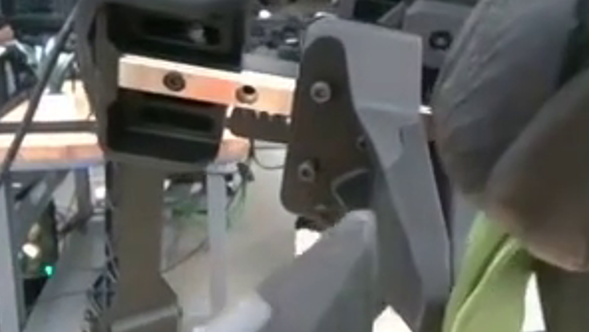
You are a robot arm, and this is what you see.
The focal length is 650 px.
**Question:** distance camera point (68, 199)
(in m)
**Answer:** about 3.26 m

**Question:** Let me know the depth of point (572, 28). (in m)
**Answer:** about 0.06 m

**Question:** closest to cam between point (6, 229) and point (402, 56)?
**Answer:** point (402, 56)

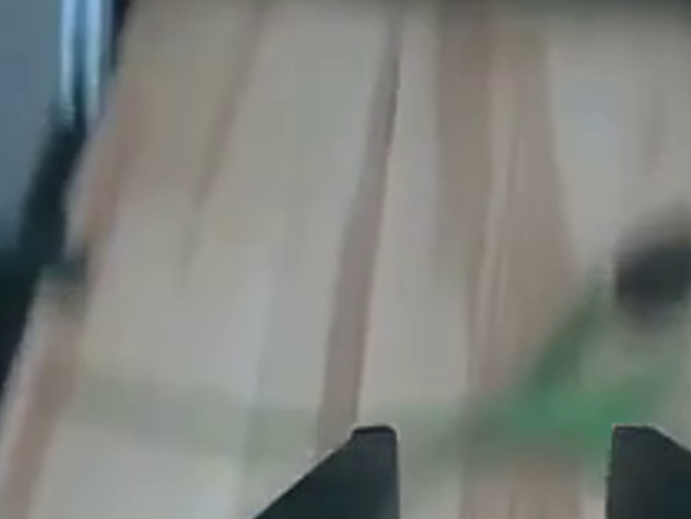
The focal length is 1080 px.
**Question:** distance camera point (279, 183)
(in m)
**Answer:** about 0.51 m

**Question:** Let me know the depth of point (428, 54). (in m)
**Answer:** about 0.55 m

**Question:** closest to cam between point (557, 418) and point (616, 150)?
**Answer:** point (557, 418)

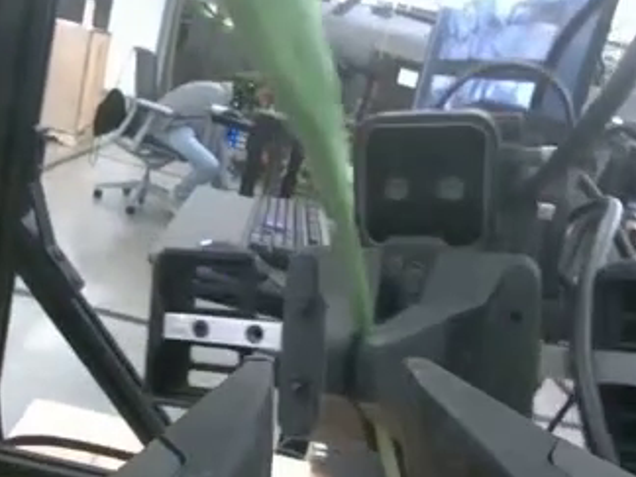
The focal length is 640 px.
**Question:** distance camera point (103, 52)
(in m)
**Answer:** about 4.87 m

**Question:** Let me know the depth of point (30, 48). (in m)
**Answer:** about 0.36 m

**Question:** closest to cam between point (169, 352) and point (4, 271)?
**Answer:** point (169, 352)

